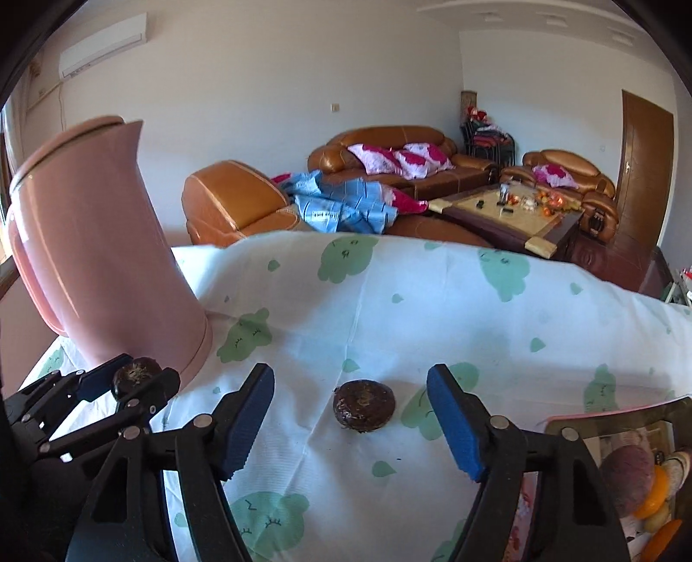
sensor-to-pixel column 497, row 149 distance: 278.5 cm
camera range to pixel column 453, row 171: 243.0 cm
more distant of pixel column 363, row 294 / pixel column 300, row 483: pixel column 363, row 294
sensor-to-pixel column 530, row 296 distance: 17.0 cm
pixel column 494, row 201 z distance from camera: 143.1 cm
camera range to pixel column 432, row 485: 12.3 cm
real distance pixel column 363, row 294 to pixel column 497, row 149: 383.7 cm
